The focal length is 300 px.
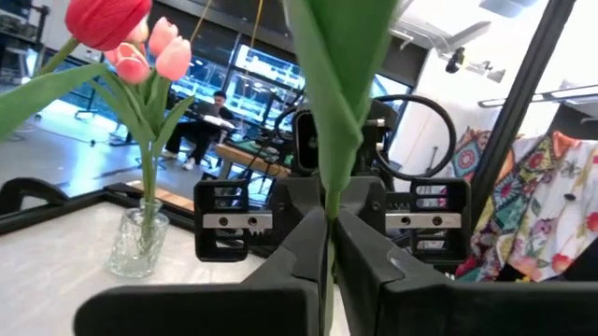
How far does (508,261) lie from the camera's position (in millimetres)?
2353

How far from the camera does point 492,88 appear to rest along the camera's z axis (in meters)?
3.707

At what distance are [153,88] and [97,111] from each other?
5.173m

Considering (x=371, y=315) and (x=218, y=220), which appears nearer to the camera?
(x=371, y=315)

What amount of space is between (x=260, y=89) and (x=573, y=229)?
3.428 meters

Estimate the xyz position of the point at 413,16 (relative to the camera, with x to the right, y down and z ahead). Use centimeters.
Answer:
(142.6, -198.2, 384.5)

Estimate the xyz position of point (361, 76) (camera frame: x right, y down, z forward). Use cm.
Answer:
(1.5, -2.4, 7.6)

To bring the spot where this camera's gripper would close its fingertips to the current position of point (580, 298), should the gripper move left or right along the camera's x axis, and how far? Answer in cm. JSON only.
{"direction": "right", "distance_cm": 2.2}

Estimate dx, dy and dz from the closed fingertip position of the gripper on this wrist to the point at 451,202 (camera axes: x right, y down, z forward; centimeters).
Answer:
(9.0, 0.2, 9.2)

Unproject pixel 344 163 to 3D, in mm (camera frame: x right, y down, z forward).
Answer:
(13, -2, 90)

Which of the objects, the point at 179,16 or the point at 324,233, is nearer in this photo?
the point at 324,233

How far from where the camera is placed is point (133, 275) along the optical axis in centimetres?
43.3

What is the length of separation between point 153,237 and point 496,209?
2.953 metres

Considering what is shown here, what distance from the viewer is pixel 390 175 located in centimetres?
23.4

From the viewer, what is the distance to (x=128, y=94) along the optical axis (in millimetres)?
335

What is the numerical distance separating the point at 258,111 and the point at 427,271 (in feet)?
13.482

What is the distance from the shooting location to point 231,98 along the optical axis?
4.030 m

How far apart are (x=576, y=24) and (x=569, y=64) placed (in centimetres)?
37.9

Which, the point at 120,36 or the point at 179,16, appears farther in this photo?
the point at 179,16

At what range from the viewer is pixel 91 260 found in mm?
434

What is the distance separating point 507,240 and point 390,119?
276.2cm

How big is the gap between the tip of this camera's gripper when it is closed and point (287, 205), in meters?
0.079

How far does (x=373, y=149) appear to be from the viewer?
241mm

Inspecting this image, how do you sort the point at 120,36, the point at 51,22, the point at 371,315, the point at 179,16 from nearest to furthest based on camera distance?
1. the point at 371,315
2. the point at 120,36
3. the point at 51,22
4. the point at 179,16

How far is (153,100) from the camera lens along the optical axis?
1.169ft

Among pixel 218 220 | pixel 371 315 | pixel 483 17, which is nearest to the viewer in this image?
pixel 371 315

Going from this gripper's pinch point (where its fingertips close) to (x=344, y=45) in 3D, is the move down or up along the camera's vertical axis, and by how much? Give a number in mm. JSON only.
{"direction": "up", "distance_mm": 49}
